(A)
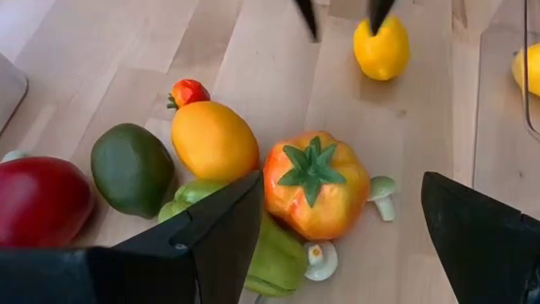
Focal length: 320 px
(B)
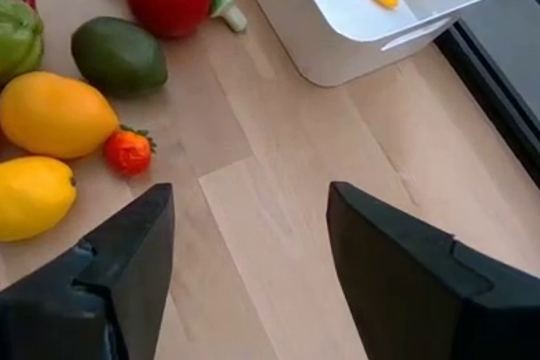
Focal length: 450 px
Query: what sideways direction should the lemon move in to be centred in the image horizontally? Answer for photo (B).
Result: right
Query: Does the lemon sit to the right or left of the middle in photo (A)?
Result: right
